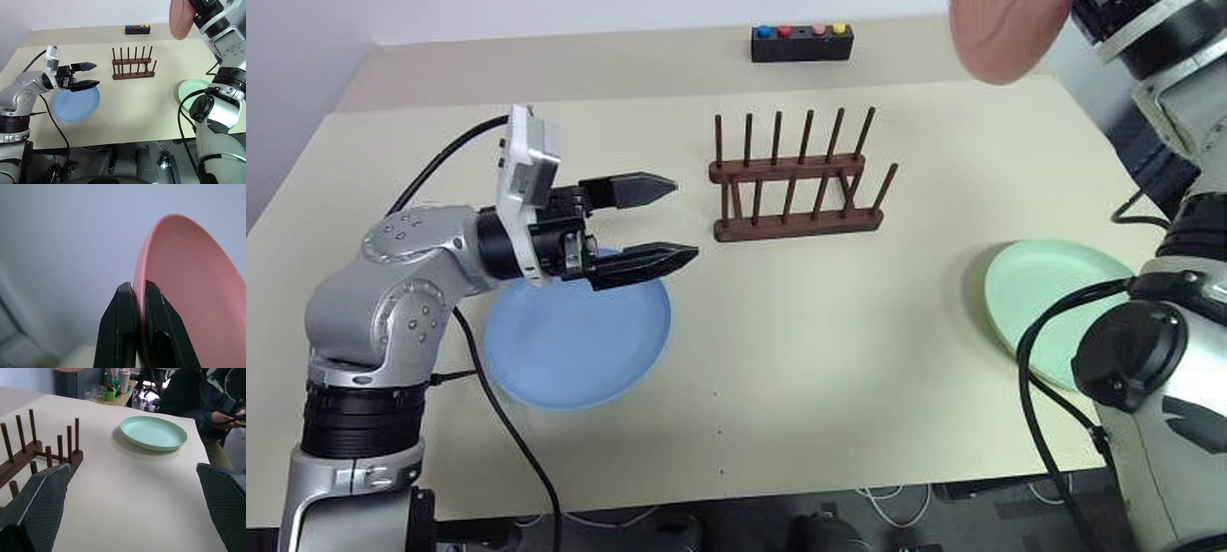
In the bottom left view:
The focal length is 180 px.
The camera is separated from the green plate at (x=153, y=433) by 552 millimetres.
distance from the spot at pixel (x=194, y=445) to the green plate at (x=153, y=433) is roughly 121 millimetres
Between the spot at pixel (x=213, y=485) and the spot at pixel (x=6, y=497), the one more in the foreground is the spot at pixel (x=213, y=485).
